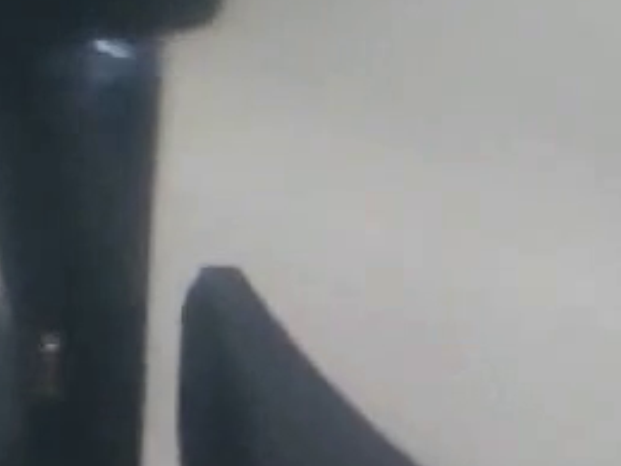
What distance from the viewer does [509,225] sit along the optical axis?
299mm

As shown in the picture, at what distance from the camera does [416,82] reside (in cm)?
30.7

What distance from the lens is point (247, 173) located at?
30.1 centimetres

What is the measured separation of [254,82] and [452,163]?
0.05 meters

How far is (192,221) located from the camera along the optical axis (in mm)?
298

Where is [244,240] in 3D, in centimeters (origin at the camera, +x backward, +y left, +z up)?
(-29.7, 1.6, -0.2)

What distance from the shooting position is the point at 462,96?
307 millimetres

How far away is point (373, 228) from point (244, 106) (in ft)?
0.15

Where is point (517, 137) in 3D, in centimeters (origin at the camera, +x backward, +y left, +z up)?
(-30.4, -5.1, 2.4)

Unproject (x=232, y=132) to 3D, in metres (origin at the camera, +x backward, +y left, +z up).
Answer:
(-0.304, 0.020, 0.025)

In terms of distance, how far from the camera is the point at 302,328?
0.958 feet

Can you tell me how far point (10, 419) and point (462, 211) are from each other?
22.3 centimetres

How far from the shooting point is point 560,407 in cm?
28.9

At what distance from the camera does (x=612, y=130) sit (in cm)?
30.5

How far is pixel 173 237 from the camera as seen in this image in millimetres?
297

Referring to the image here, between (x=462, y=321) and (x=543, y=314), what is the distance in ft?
0.06
